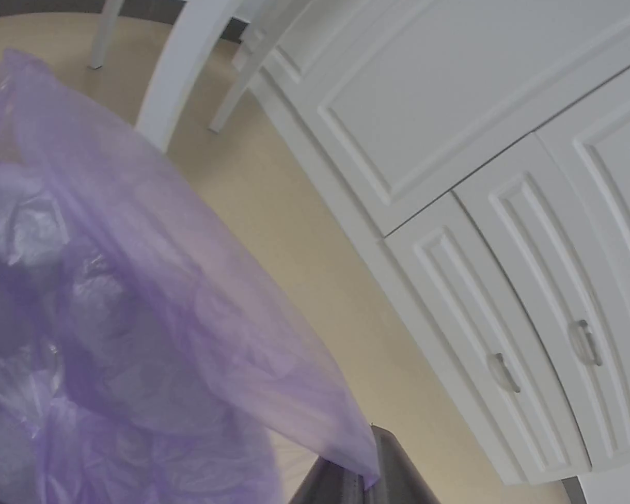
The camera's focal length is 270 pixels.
From where the picture was taken, the point at (x=391, y=213) is about 22.0 inches away.
Going straight from the point at (x=391, y=213) to the point at (x=434, y=282) covers 6.9 inches.
A straight line from the point at (x=252, y=208) to the point at (x=390, y=161) would be 11.5 inches long.
The point at (x=390, y=161) is at a depth of 21.2 inches.
The distance between the lens and the point at (x=263, y=221) is 20.0 inches.
As far as I can tell, the point at (x=434, y=282) is 20.6 inches from the camera.
From where the picture was taken, the point at (x=252, y=208) is about 20.0 inches away.
The estimated depth of the point at (x=446, y=193) from the camera is 18.9 inches.
